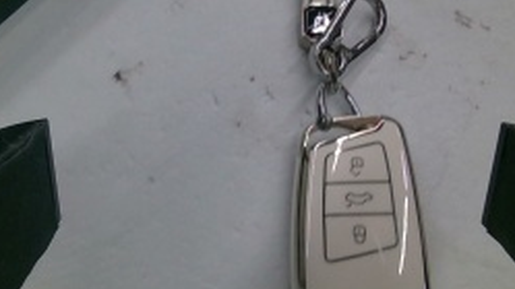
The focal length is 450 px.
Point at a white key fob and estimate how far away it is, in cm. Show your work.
Pixel: (360, 285)
Edge pixels: (294, 220), (418, 220)
Apparent size = 418 - 294 = 124 px
Actual size ≈ 3.8 cm
Distance = focal length · actual size / apparent size = 450 · 3.8 / 124 = 13.8 cm
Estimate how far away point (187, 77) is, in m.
0.178
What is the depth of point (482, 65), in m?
0.183
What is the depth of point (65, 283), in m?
0.147
